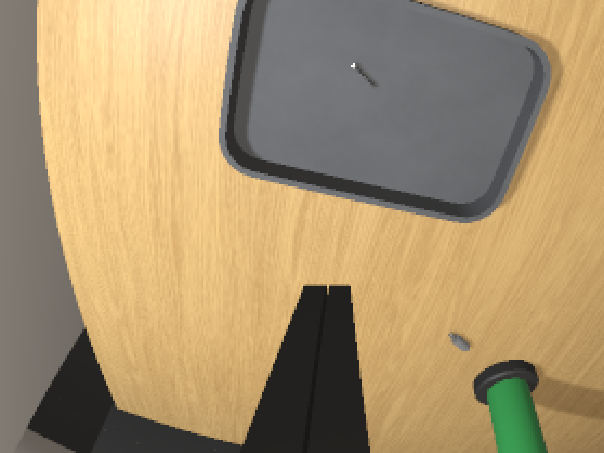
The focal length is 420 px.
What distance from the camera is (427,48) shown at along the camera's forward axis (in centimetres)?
28.9

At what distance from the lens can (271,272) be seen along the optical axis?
17.49 inches

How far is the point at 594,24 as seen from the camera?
0.251m

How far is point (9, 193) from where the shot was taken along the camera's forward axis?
0.555m

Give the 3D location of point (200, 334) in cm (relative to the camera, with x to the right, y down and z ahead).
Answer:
(-13.4, 14.1, 52.8)

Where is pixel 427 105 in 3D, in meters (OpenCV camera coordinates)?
(0.100, -0.097, 0.315)

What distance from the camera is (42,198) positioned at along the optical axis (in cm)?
64.6

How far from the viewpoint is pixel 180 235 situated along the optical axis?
43.6 cm

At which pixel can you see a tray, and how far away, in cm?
[390,131], 33.3 cm

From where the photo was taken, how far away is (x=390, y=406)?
1.861ft

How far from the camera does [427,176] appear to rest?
1.152 feet

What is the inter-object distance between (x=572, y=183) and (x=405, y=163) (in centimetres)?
16.5
